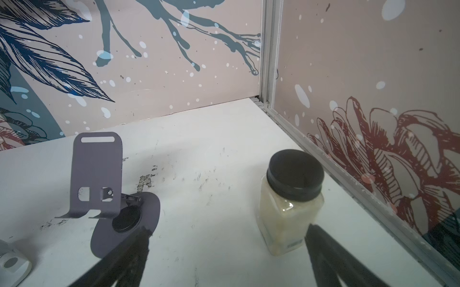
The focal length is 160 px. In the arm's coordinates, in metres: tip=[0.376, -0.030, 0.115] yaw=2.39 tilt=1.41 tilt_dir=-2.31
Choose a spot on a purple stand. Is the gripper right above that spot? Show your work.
Purple stand: at (97, 173)
Where the gripper would land: below the picture
Gap right in the picture ≈ -0.142 m
Gap up in the picture ≈ 0.071 m
Picture right, in the arm's axes = (cos(yaw), sin(yaw)) = (cos(2.39), sin(2.39)) = (-0.731, 0.683)
Picture up, in the arm's axes = (-sin(yaw), cos(yaw)) = (-0.683, -0.731)
Move = gap right × picture right + gap up × picture up = -0.142 × (-0.731, 0.683) + 0.071 × (-0.683, -0.731) = (0.055, -0.149) m
New position = tip + move = (0.376, -0.030) + (0.055, -0.149) = (0.431, -0.179) m
Distance to move = √(0.055² + (-0.149)²) = 0.159 m
Lined up (within 0.02 m)? 0.159 ≥ 0.02, so no
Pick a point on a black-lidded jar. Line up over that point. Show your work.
Black-lidded jar: at (290, 199)
Where the gripper would land: below the picture
Gap right in the picture ≈ 0.043 m
Gap up in the picture ≈ 0.023 m
Picture right, in the arm's axes = (cos(yaw), sin(yaw)) = (cos(2.39), sin(2.39)) = (-0.731, 0.683)
Picture up, in the arm's axes = (-sin(yaw), cos(yaw)) = (-0.683, -0.731)
Move = gap right × picture right + gap up × picture up = 0.043 × (-0.731, 0.683) + 0.023 × (-0.683, -0.731) = (-0.047, 0.013) m
New position = tip + move = (0.376, -0.030) + (-0.047, 0.013) = (0.329, -0.017) m
Distance to move = √((-0.047)² + 0.013²) = 0.049 m
Already lined up (within 0.02 m)? 0.049 ≥ 0.02, so no
